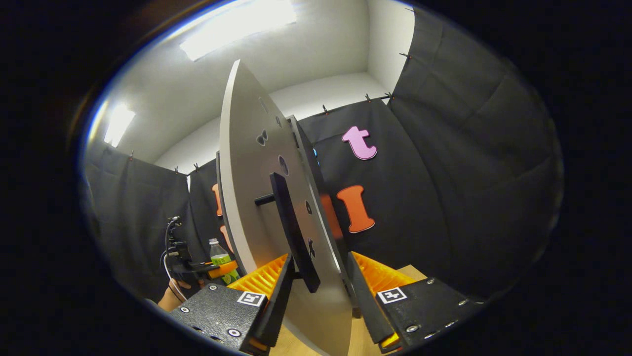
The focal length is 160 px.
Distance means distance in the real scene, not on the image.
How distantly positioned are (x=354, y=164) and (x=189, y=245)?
3.823ft

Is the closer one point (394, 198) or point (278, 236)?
point (278, 236)

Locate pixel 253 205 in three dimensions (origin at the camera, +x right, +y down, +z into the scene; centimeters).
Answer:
(-6.4, 2.7, 14.9)

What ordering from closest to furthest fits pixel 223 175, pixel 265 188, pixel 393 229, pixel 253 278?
pixel 253 278 → pixel 223 175 → pixel 265 188 → pixel 393 229

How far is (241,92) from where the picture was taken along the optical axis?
20.2cm

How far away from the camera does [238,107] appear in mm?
182

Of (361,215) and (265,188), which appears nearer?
(265,188)

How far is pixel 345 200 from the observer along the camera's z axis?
876mm

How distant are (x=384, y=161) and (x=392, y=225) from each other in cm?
42.5

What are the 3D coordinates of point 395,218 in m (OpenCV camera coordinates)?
(0.441, 0.233, 0.800)

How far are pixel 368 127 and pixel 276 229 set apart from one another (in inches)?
39.13

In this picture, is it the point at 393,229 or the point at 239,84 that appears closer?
the point at 239,84

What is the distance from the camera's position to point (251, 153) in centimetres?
18.8

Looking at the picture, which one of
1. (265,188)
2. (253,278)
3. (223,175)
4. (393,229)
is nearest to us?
(253,278)

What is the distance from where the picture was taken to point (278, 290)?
0.268 feet

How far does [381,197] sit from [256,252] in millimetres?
834

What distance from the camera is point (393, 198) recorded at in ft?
2.71

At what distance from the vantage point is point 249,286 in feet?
0.26

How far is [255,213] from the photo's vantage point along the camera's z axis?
0.15 m

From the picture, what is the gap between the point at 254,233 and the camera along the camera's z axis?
0.13 meters

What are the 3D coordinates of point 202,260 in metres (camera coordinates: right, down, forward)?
(-0.703, 0.545, 0.667)
